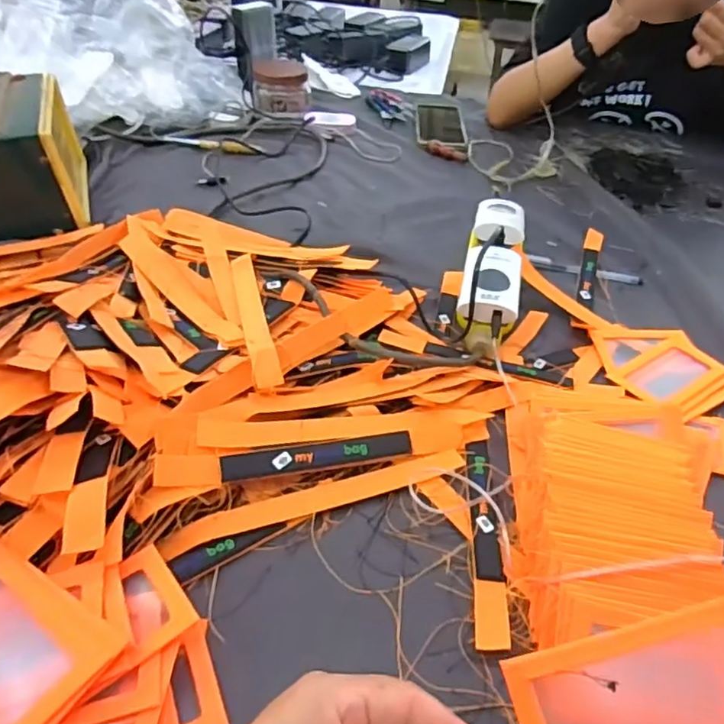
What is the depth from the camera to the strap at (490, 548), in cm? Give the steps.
Opposite edges: (482, 441), (493, 654)
Real size across the line of sight: about 14.7 cm
Size in the image = sqrt((493 - 482)^2 + (654 - 441)^2) = 213 px
Focal length: about 590 px
Distance from the camera = focal length * real size / size in the image = 590 * 14.7 / 213 = 40.7 cm
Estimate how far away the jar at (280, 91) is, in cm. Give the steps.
Opposite edges: (280, 57), (280, 117)
Real size across the line of sight: about 9.4 cm
Size in the image = 117 - 57 = 60 px
Distance from the camera = focal length * real size / size in the image = 590 * 9.4 / 60 = 92.4 cm
